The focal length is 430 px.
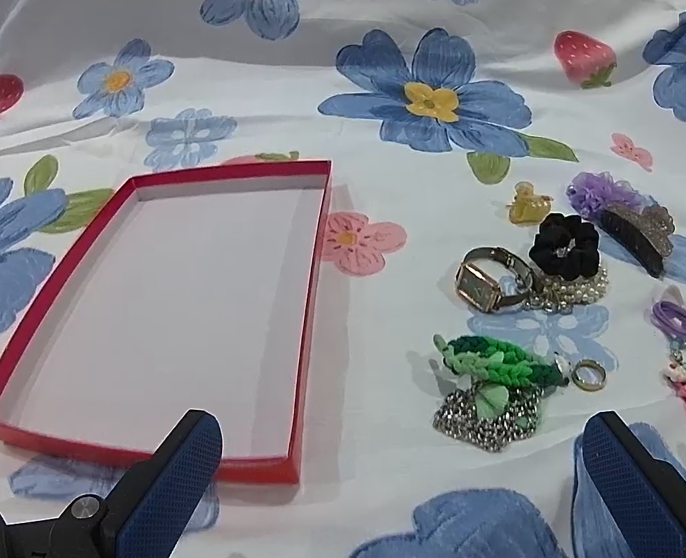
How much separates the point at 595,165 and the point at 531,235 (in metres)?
0.219

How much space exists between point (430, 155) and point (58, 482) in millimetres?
425

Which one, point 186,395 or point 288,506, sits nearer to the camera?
point 288,506

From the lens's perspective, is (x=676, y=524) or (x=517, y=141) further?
(x=517, y=141)

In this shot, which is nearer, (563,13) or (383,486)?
(383,486)

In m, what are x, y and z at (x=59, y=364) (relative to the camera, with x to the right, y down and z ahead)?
(-0.198, 0.056, 0.247)

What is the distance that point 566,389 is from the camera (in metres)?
0.234

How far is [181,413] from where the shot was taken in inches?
8.81

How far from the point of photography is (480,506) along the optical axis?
0.156m

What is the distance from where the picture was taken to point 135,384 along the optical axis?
239mm

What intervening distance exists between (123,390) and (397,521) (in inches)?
7.11

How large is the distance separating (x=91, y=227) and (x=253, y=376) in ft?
0.731

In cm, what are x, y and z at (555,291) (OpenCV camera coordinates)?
(15.8, 0.9, 29.4)

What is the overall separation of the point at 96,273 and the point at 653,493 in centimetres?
37.1

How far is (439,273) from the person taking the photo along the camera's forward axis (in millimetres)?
313

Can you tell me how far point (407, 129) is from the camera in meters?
0.474

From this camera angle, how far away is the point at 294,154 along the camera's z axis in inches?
16.69

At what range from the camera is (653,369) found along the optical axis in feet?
0.783

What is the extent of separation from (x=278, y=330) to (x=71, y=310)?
172mm

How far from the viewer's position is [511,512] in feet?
0.505

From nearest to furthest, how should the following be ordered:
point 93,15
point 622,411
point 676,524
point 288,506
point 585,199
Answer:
point 676,524 → point 288,506 → point 622,411 → point 585,199 → point 93,15

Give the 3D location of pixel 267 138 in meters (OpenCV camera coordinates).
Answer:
(-0.086, -0.154, 0.454)

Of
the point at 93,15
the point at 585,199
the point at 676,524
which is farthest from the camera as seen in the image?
the point at 93,15
